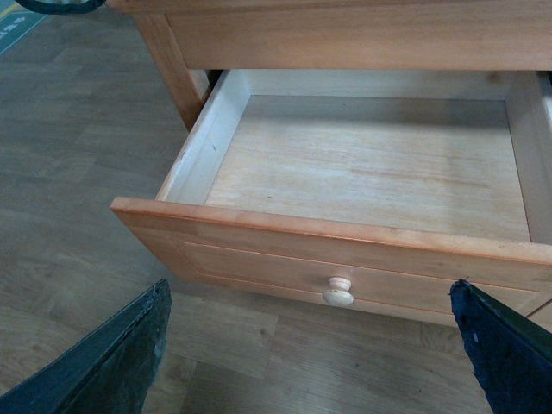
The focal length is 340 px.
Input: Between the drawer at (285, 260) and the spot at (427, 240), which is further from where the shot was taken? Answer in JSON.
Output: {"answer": "drawer at (285, 260)"}
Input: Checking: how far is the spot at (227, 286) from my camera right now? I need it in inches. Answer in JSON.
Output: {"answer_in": 14.8}
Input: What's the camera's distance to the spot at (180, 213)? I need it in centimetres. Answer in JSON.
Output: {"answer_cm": 26.2}
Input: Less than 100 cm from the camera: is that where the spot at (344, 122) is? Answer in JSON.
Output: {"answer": true}
